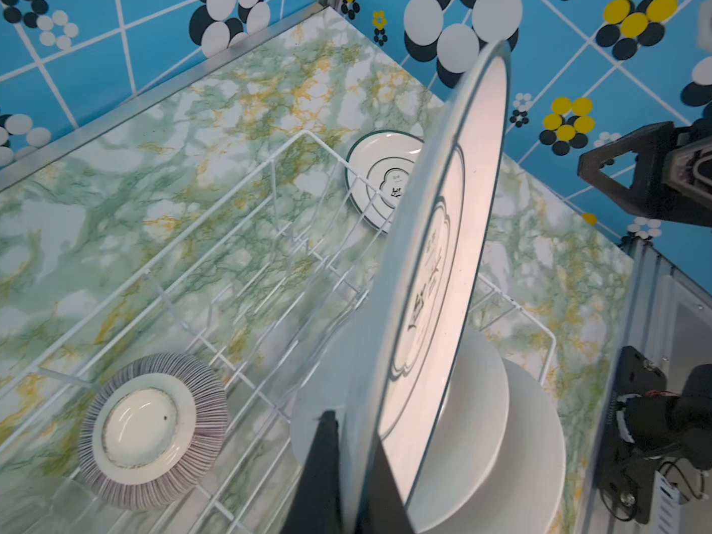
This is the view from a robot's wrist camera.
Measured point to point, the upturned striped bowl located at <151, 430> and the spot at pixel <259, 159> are 0.32 meters apart.
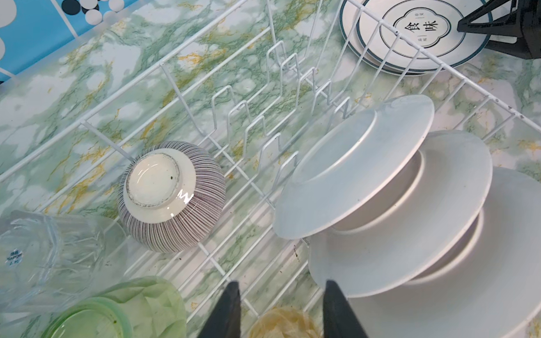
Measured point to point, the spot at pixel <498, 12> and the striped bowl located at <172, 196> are 0.46 meters apart.
